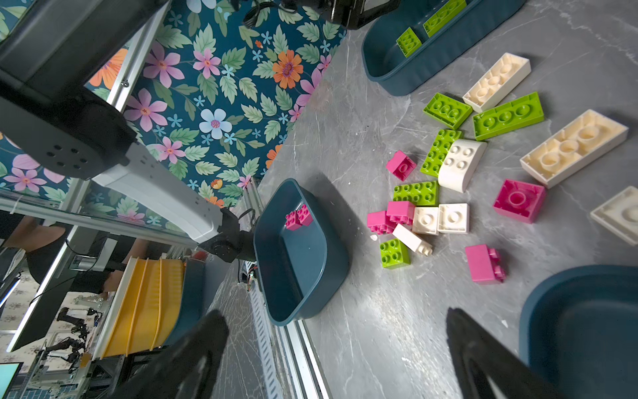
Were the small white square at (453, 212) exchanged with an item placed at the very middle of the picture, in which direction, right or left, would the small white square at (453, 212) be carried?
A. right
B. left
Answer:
B
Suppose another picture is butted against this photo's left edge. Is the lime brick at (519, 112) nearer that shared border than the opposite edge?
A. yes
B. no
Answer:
B
